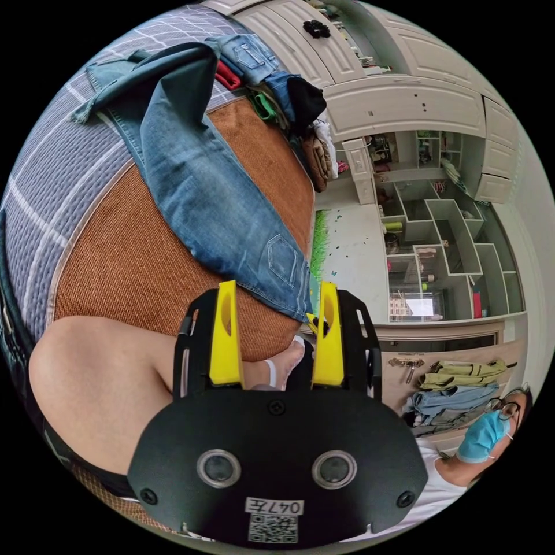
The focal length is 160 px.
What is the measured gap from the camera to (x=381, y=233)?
1.633 m

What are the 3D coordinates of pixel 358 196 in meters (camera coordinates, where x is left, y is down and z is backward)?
(-1.000, -1.081, -1.751)

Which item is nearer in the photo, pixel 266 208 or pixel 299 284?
pixel 266 208

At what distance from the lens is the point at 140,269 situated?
0.651ft

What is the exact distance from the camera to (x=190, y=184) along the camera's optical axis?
0.874 feet

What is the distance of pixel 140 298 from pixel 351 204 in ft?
7.877

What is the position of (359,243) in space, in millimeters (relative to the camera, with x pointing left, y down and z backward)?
(-927, -440, -1718)

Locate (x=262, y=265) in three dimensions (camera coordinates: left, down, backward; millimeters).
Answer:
(50, -47, -457)

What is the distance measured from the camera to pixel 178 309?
25.1cm

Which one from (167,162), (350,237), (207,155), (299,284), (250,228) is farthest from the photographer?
(350,237)

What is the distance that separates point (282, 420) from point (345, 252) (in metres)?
1.909

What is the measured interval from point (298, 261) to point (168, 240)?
0.473m

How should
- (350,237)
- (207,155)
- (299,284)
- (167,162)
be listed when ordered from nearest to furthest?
(167,162), (207,155), (299,284), (350,237)

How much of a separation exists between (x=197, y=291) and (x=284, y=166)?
661mm

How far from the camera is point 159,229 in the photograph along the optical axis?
22.5 centimetres

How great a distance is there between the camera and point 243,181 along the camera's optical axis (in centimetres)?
39.2

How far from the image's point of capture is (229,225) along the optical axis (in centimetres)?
36.1

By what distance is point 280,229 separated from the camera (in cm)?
54.6

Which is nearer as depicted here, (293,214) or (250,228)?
(250,228)

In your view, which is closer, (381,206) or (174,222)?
(174,222)

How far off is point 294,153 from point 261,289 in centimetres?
76.1

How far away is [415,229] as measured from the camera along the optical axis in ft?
5.134

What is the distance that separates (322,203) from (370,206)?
69.7cm
